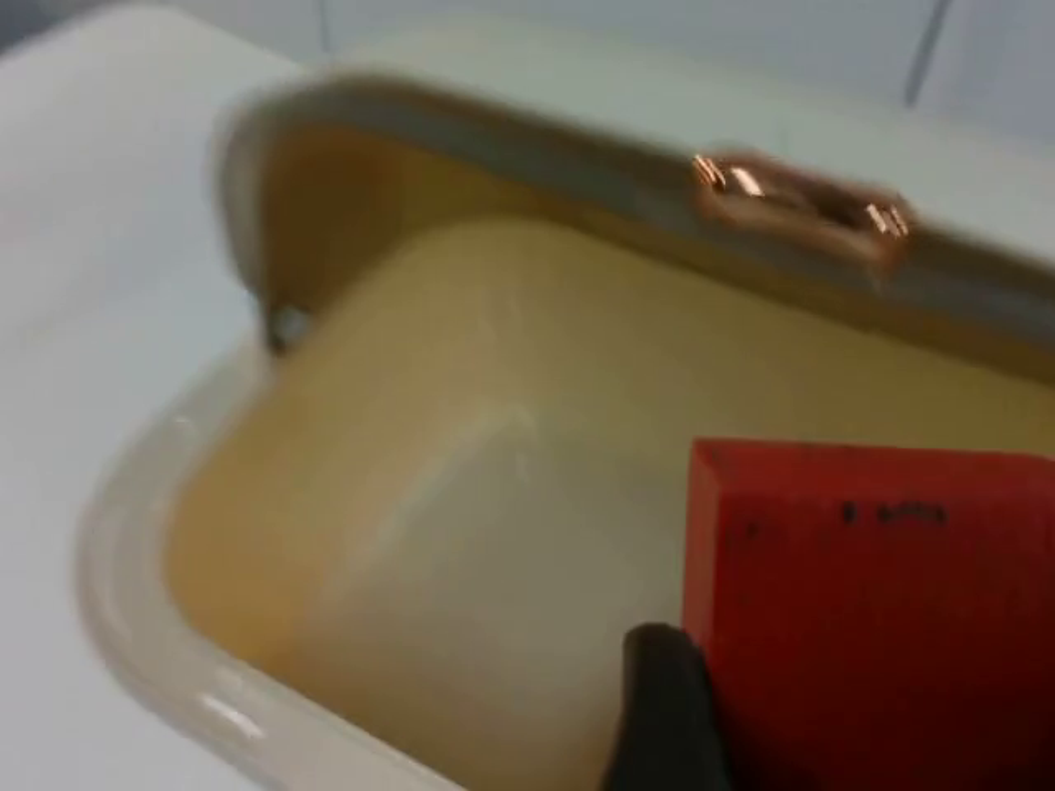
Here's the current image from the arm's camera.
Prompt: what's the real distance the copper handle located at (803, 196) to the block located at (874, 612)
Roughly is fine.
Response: 14 centimetres

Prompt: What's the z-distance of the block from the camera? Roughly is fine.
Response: 10 centimetres

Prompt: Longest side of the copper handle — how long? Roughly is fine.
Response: 5 centimetres

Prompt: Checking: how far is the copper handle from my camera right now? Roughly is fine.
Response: 22 centimetres

